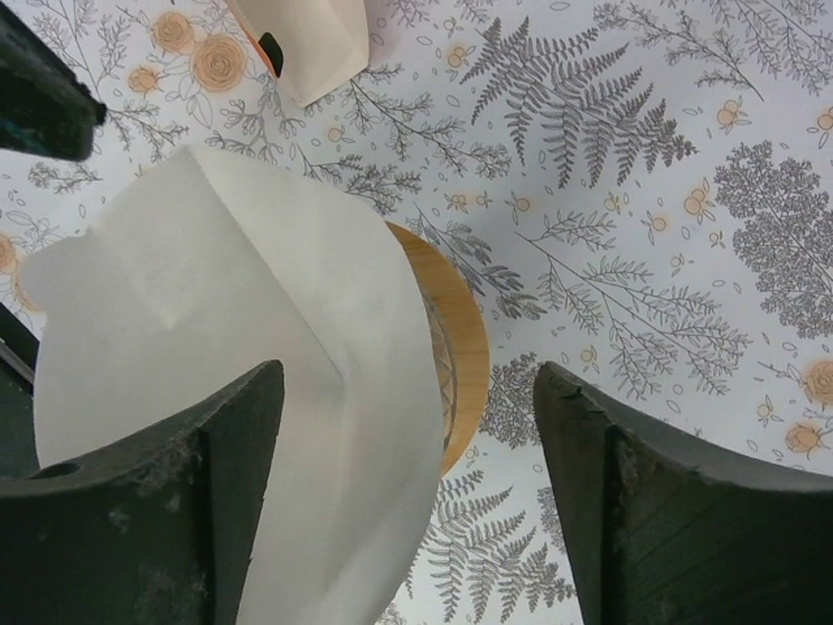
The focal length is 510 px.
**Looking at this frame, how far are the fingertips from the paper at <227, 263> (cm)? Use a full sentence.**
The distance separating the paper at <227, 263> from the fingertips is 5.8 cm.

